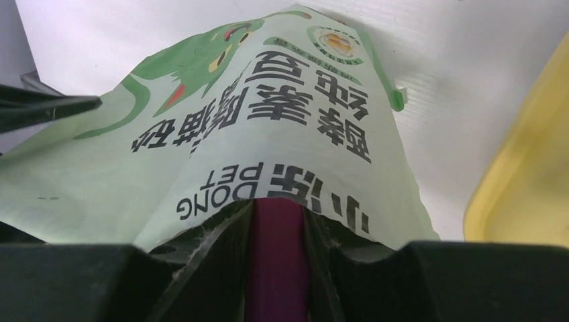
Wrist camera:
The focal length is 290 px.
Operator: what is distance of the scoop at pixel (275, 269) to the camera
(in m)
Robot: 0.09 meters.
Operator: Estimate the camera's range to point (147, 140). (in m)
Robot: 0.20 meters.
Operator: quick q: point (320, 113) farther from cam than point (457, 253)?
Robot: Yes.
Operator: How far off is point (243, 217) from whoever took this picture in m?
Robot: 0.10 meters.
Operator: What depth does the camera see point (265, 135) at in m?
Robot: 0.12 meters.
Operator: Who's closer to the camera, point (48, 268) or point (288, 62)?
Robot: Point (48, 268).
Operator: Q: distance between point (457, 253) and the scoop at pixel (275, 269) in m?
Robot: 0.07 meters.
